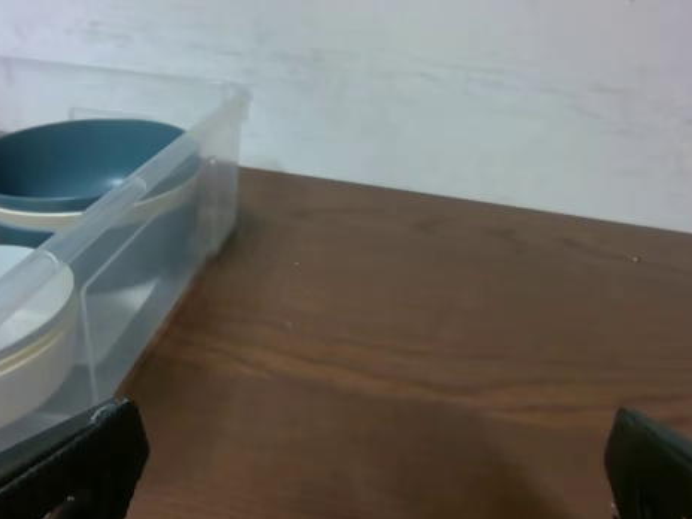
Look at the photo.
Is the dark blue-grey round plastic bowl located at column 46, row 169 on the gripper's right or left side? Left.
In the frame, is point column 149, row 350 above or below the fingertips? Above.
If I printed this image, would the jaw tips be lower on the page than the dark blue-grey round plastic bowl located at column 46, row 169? Yep.
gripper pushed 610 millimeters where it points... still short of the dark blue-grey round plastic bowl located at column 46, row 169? Nope.
